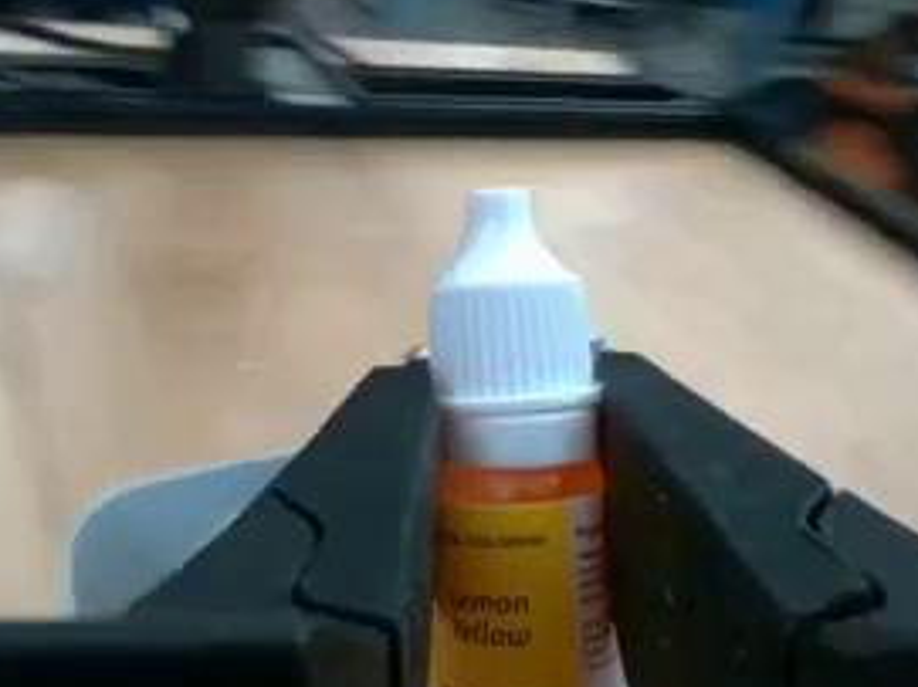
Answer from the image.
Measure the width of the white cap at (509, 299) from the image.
15mm
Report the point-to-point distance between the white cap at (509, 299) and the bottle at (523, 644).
30mm
